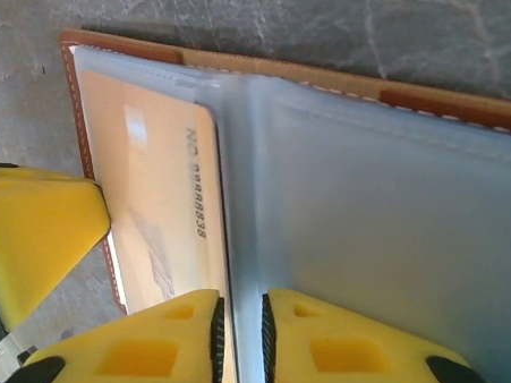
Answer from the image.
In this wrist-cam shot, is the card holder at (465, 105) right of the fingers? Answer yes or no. yes
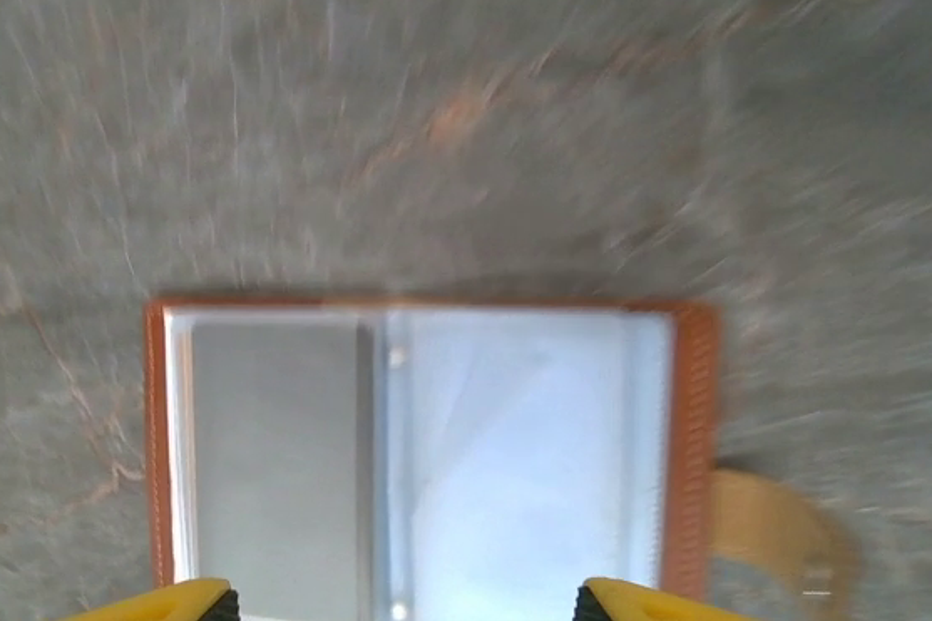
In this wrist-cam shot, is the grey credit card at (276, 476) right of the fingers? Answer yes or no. no
